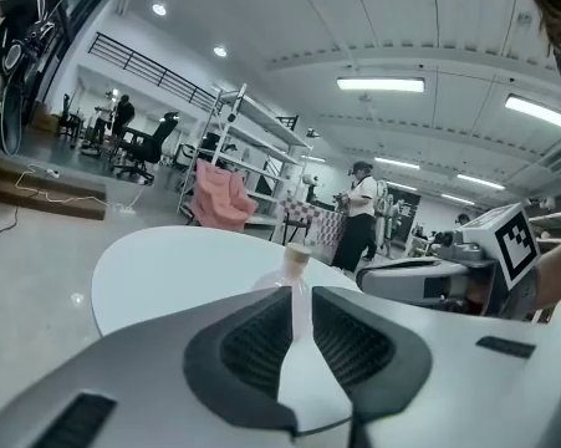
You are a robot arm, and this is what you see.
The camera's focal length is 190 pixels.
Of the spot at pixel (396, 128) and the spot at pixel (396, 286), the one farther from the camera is the spot at pixel (396, 128).
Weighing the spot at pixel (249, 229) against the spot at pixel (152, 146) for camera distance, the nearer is the spot at pixel (152, 146).
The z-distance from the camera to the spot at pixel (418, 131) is 2.78 meters.
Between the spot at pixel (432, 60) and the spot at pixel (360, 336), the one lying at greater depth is the spot at pixel (432, 60).
